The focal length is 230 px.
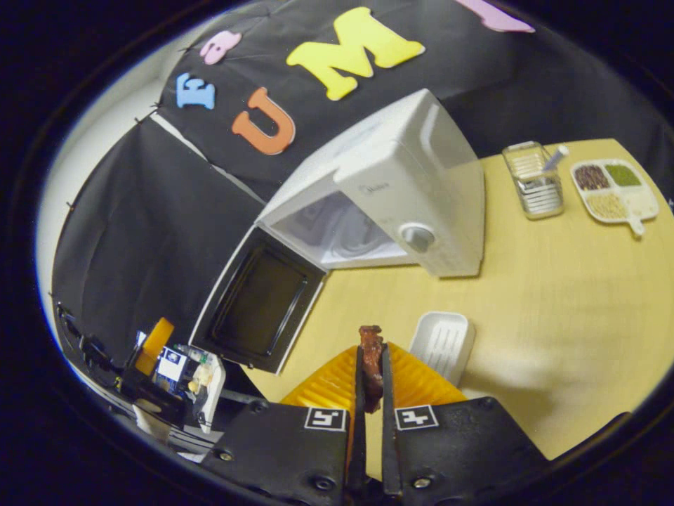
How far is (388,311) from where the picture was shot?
1.286 ft

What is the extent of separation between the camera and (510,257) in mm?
272

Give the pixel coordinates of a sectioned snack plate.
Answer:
(613, 188)

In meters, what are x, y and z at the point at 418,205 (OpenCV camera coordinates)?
(0.083, -0.057, 0.218)

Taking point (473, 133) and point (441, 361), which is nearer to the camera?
point (441, 361)

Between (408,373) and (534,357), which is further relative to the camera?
(534,357)

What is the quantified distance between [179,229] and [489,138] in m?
1.385

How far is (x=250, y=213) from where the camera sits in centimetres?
107.6

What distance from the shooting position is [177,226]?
962 millimetres

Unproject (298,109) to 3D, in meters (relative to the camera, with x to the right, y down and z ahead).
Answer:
(-0.157, -0.570, 0.626)

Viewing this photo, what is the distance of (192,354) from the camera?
39.75 inches

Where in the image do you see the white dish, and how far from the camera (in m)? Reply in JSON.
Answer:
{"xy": [443, 342], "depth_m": 0.260}

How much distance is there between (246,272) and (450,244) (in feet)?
1.350

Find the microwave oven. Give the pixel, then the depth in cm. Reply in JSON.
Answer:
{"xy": [403, 190], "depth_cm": 21.0}

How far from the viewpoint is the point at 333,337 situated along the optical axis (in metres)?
0.451

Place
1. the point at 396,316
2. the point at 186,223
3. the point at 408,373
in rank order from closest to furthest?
the point at 408,373, the point at 396,316, the point at 186,223

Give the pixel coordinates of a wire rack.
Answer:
(533, 181)

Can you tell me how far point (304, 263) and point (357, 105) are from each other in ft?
1.844

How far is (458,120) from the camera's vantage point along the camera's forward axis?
0.433m

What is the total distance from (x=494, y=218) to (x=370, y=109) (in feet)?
1.693

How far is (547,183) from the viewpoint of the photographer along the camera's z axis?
8.47 inches
